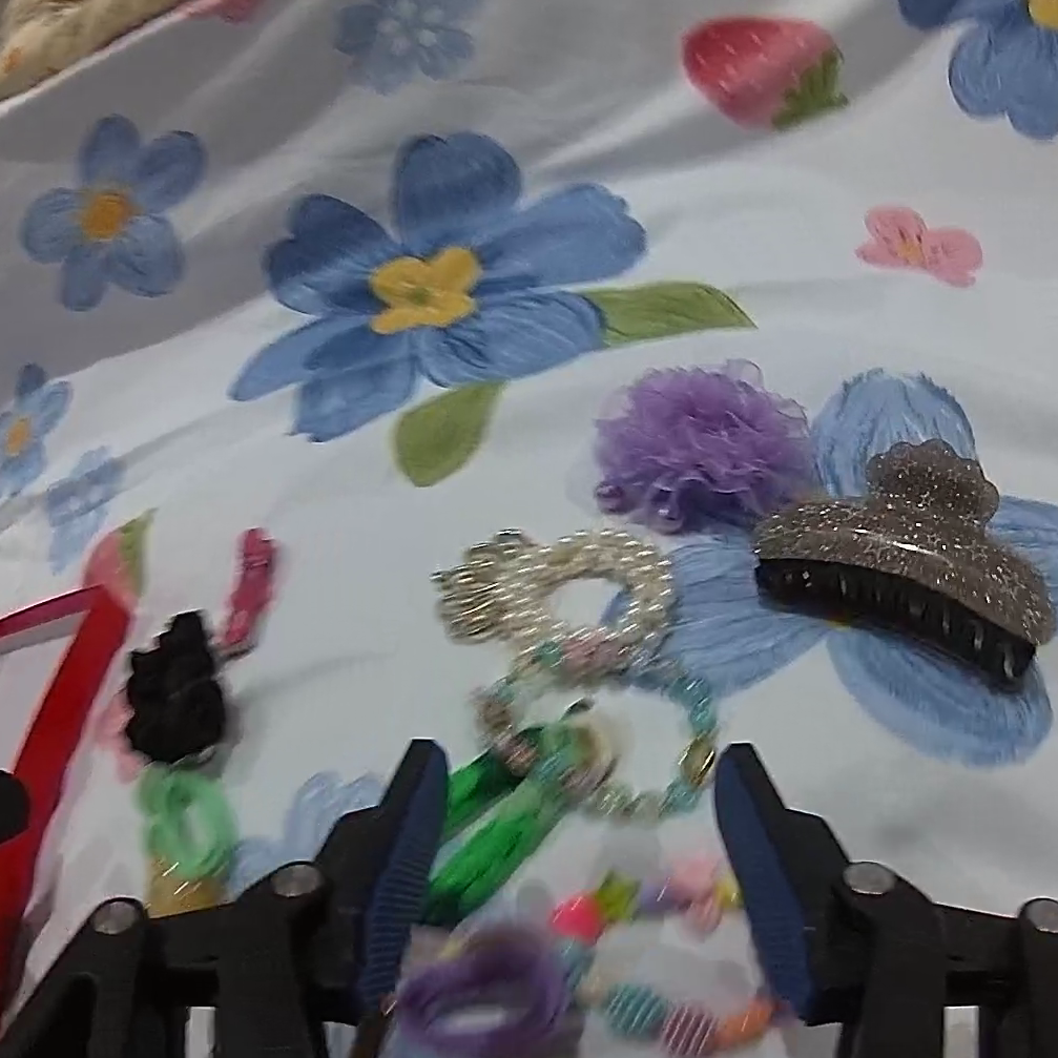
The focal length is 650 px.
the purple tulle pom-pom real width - 8 centimeters
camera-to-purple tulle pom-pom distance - 22 centimeters
